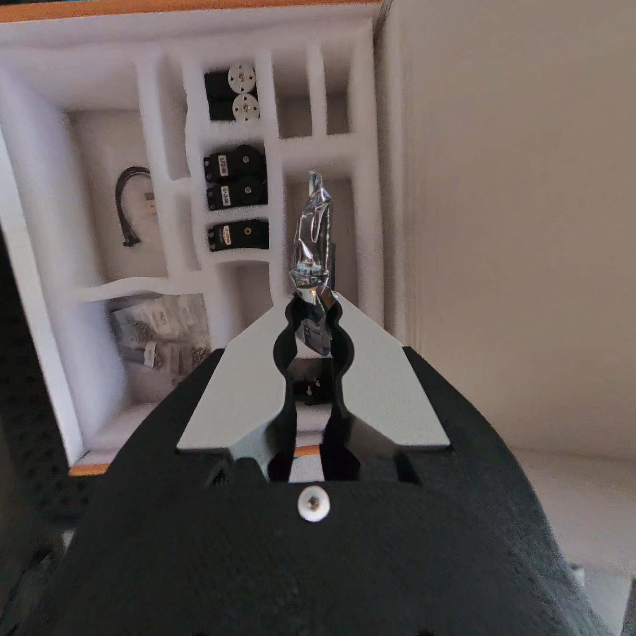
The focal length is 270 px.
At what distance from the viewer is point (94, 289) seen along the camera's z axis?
21.6cm

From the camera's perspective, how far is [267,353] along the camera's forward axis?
92 millimetres

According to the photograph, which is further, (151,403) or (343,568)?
(151,403)

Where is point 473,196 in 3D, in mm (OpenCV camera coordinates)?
(107, -84, 184)

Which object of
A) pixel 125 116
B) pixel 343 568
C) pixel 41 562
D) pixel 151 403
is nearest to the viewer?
pixel 343 568

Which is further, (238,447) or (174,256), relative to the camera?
(174,256)

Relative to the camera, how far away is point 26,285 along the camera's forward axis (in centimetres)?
20.4

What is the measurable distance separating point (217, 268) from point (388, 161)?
0.158 metres

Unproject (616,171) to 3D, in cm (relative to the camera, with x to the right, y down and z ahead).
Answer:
(18.0, -8.9, 16.1)

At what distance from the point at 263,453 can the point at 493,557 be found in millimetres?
51

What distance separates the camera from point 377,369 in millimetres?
86

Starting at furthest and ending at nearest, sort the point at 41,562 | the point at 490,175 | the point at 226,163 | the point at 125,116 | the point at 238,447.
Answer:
1. the point at 41,562
2. the point at 125,116
3. the point at 226,163
4. the point at 490,175
5. the point at 238,447

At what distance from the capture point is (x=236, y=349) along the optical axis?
94 mm

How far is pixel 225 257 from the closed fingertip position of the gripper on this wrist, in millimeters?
103

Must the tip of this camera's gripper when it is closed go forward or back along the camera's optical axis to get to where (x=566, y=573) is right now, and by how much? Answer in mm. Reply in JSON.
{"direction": "back", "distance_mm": 108}

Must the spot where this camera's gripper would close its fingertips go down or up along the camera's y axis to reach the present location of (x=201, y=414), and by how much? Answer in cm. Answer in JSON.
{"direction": "down", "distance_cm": 3.9}

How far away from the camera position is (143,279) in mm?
219

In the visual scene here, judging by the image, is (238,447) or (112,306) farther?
(112,306)

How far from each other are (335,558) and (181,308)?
0.872 feet

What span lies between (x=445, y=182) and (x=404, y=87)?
70 millimetres

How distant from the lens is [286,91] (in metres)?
0.224

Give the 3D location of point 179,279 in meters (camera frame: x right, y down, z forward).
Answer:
(-0.113, -0.032, 0.218)

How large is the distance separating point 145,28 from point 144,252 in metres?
0.167

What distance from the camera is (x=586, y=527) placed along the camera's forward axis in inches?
5.72

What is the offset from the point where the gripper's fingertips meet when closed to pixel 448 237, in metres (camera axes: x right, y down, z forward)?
(0.096, -0.045, 0.040)

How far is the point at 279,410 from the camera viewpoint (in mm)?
72

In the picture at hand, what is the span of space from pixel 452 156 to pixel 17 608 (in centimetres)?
225.8
